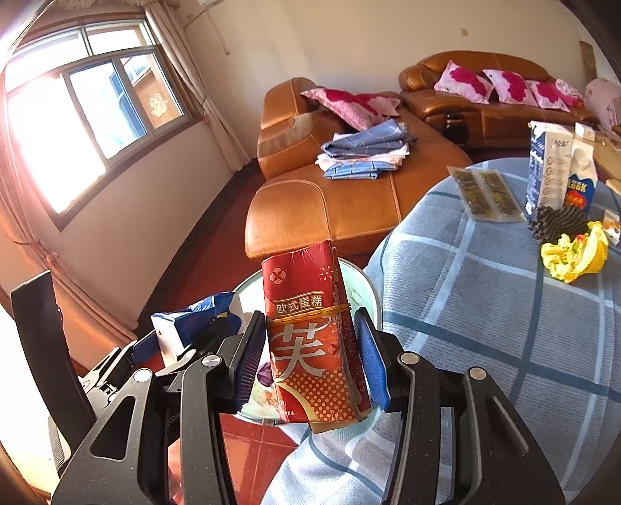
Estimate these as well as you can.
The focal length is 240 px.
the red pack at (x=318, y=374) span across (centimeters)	4.0
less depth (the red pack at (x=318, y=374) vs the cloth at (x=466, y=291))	red pack
